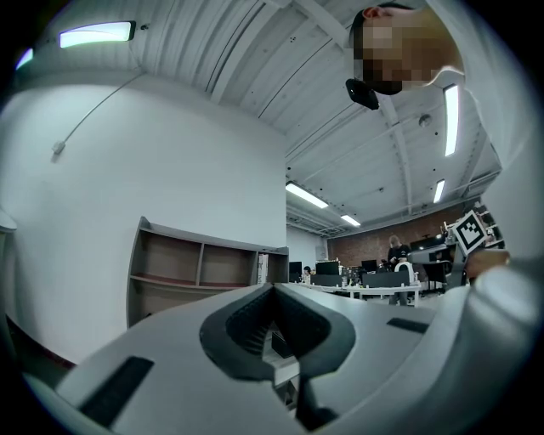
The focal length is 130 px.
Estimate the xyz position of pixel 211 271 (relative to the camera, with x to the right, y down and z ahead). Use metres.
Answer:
(-0.340, 0.312, 0.666)

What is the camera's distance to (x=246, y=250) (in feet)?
2.439

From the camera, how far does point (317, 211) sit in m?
4.025

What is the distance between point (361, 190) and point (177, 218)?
3647 millimetres

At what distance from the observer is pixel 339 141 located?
1.693 metres

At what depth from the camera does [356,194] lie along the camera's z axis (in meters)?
3.017

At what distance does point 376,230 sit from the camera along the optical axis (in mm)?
4294

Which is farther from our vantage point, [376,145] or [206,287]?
[376,145]

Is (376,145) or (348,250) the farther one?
(348,250)

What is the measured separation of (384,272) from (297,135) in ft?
9.274

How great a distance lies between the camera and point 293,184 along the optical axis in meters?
2.082

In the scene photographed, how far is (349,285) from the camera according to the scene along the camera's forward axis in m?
2.223

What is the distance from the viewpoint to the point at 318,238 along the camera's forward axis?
581.0 centimetres

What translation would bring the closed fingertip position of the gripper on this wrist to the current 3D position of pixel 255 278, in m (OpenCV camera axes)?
(-0.095, 0.298, 0.583)

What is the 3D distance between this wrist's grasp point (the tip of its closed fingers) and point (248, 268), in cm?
73.5

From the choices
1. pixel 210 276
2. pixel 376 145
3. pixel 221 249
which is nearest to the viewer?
pixel 210 276

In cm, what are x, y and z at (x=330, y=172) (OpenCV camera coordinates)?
(120.3, -91.5, 237.1)

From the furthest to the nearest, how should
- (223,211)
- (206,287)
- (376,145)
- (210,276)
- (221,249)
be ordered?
(376,145) > (223,211) > (221,249) > (210,276) > (206,287)

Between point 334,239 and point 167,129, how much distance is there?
20.636 ft

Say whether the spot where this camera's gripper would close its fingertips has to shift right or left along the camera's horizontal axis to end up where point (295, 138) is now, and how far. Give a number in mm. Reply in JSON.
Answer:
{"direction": "right", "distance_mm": 367}

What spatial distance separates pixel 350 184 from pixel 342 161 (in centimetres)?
85.5

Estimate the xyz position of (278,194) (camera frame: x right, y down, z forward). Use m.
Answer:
(0.073, -0.210, 1.188)

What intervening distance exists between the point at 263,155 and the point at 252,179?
0.374 metres

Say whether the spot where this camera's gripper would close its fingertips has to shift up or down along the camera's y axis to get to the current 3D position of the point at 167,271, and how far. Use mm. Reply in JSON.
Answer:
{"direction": "down", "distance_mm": 226}

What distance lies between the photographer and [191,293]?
56.4cm

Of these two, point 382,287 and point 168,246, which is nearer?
point 168,246

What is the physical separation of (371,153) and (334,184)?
42.05 inches
